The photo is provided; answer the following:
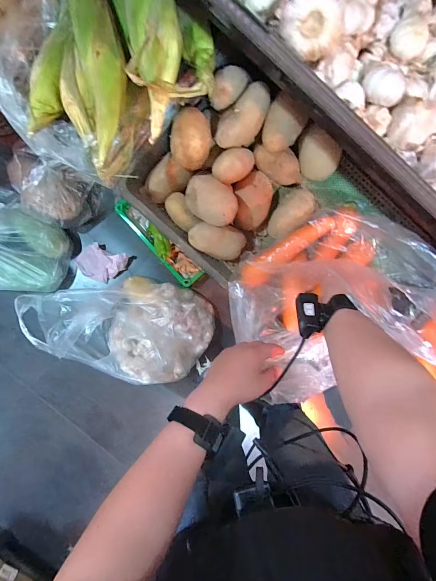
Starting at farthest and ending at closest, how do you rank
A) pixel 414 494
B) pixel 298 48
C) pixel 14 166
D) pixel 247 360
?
1. pixel 14 166
2. pixel 247 360
3. pixel 298 48
4. pixel 414 494

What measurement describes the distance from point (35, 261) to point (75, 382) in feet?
1.803

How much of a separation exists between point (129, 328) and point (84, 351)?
0.878 ft

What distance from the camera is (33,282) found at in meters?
1.146

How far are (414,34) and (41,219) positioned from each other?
1121mm

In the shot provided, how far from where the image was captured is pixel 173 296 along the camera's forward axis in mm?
1152

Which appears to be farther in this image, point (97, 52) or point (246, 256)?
point (246, 256)

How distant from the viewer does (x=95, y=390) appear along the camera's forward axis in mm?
1358

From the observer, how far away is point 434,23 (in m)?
0.367

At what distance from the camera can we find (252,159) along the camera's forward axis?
1.940 feet

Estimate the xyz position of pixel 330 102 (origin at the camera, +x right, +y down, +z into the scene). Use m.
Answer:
(0.125, -0.208, 0.346)

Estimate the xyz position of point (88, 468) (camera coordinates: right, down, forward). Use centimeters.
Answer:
(-55.3, 75.9, 133.1)

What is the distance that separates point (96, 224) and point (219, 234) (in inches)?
33.11

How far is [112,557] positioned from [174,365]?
0.924 m

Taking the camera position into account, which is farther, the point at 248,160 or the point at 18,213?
the point at 18,213

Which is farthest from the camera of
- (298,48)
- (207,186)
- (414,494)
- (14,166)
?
(14,166)

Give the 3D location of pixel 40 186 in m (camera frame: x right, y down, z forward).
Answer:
(-0.598, -0.351, 1.054)

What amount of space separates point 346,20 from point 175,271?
96.3 centimetres

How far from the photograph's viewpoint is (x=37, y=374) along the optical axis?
131.3 cm

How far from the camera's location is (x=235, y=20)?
1.132 feet

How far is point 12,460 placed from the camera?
1.287 meters

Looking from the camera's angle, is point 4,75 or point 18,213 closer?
point 4,75

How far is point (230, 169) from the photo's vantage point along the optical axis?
0.538 m
